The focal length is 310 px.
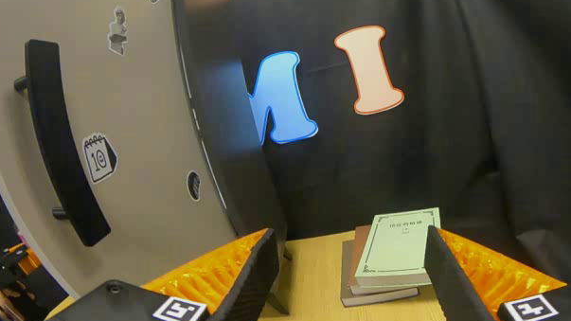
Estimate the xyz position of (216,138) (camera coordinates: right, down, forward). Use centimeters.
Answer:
(-10.2, -3.3, 43.9)

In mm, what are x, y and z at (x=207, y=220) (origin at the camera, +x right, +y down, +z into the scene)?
(-106, 93, 394)

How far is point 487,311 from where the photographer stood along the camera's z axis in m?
0.070

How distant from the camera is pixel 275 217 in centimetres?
65.7

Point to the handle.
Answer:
[60,143]

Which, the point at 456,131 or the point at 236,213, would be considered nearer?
the point at 236,213

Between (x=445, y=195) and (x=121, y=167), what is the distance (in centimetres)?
83.8

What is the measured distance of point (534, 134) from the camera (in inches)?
20.16

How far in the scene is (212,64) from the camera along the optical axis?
47.1cm

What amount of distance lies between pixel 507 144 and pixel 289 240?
704 millimetres

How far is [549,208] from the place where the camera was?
0.501 metres

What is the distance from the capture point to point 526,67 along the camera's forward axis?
48.6cm

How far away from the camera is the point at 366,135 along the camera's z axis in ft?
2.786

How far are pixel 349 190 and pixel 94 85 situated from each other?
0.778m

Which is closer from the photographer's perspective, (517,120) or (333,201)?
(517,120)

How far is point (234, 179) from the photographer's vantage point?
0.475m

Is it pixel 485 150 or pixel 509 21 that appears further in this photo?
pixel 485 150

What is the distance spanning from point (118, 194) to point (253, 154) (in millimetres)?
395

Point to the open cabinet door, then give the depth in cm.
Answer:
(121,72), 26.9 cm
